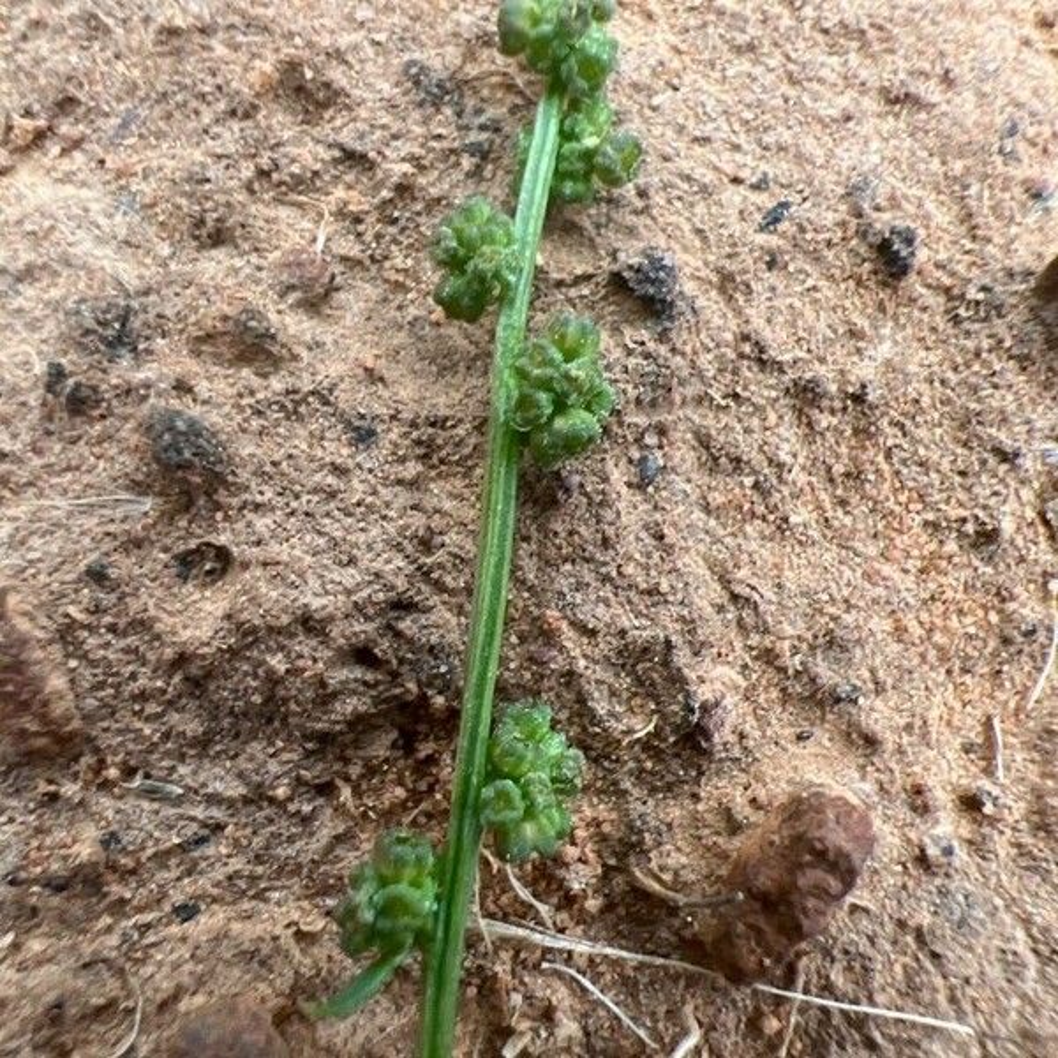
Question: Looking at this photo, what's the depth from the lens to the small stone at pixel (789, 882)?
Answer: 5 centimetres

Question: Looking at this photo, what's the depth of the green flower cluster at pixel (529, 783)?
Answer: 6 centimetres

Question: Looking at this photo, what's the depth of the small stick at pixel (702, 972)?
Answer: 6 centimetres

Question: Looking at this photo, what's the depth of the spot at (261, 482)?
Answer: 6 centimetres

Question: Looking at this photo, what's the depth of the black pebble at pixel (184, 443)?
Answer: 6 centimetres

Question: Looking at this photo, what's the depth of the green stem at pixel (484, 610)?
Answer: 6 centimetres

